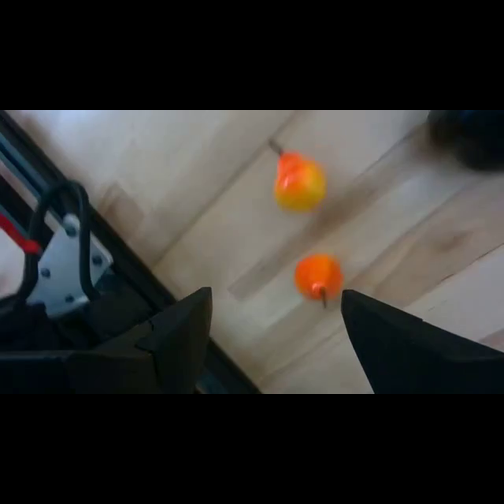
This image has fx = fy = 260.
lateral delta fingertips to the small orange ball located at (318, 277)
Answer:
right by 2.9 centimetres
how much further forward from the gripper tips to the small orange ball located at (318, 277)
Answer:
4.4 centimetres
